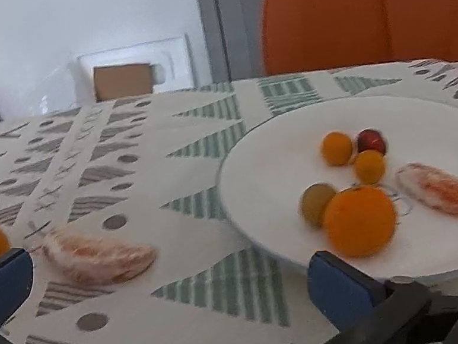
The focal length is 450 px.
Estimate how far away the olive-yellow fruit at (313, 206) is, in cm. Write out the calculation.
Actual size ≈ 2.6 cm
Endpoints: (306, 222), (324, 183)
Size in pixels = √((324 - 306)² + (222 - 183)²) = 43 px
Distance from the camera = focal length × actual size / size in pixels = 450 × 2.6 / 43 = 27.2 cm
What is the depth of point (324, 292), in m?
0.110
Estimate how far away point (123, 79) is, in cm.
174.6
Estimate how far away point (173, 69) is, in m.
1.732
